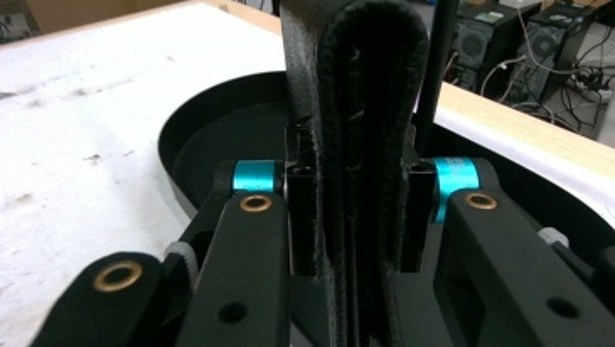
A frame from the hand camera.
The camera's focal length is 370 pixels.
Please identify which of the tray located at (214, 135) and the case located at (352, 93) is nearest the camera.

It looks like the case is nearer.

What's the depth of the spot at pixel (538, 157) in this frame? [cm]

26.8 centimetres or so.

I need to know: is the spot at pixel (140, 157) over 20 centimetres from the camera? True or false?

True.

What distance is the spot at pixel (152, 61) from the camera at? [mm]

410 millimetres from the camera.

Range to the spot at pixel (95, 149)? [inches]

Roughly 11.3 inches.

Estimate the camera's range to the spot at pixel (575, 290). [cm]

It's roughly 5.2 centimetres from the lens.

